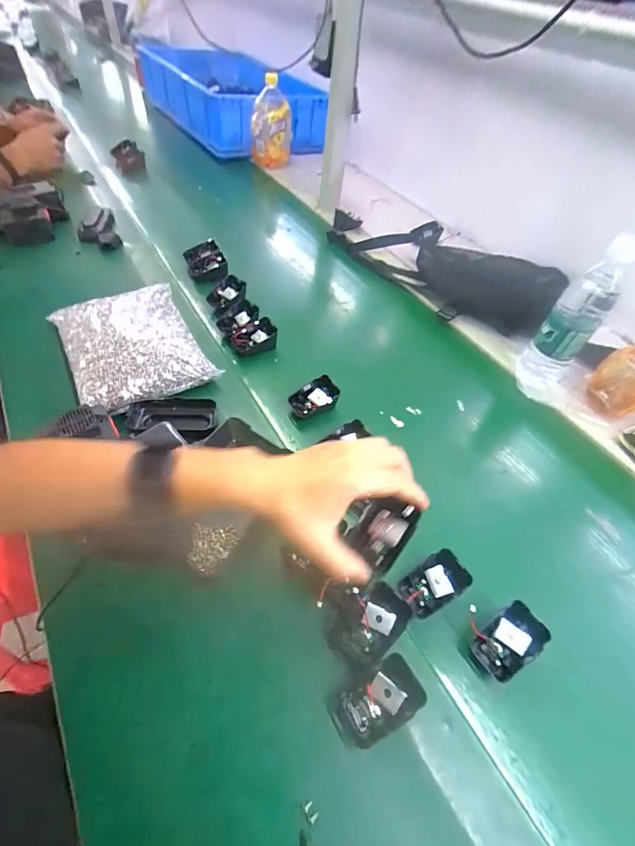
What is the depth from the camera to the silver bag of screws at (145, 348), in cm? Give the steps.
Edges: (78, 402), (209, 359)
Actual size across the line of sight ~ 20.0 cm
Size in pixels = sqrt((209 - 78)**2 + (402 - 359)**2) = 138 px
Focal length ~ 390 px
Distance = focal length * actual size / size in pixels = 390 * 20.0 / 138 = 56.5 cm
